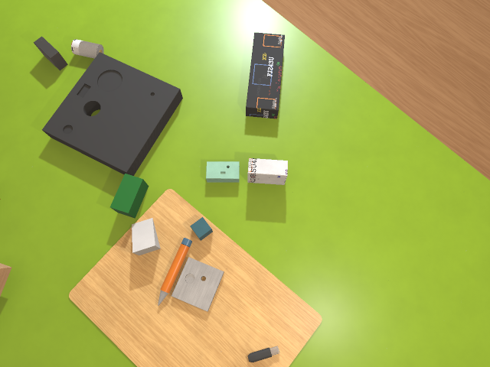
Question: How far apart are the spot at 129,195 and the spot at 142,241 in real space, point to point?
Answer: 4 in

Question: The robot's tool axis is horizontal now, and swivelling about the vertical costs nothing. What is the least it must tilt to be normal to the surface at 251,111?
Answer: 2 degrees

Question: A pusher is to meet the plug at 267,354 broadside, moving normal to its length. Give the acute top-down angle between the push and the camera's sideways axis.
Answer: 74 degrees

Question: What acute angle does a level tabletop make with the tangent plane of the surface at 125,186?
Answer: 0 degrees

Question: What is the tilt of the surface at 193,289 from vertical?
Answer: 90 degrees

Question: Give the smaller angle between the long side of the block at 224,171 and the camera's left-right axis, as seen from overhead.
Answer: 0 degrees

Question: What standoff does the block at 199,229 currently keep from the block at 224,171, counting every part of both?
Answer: 3 in

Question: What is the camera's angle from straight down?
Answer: 18 degrees

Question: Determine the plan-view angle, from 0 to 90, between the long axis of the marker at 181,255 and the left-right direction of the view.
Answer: 68 degrees

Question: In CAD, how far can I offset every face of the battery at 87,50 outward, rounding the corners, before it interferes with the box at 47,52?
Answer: 1 in

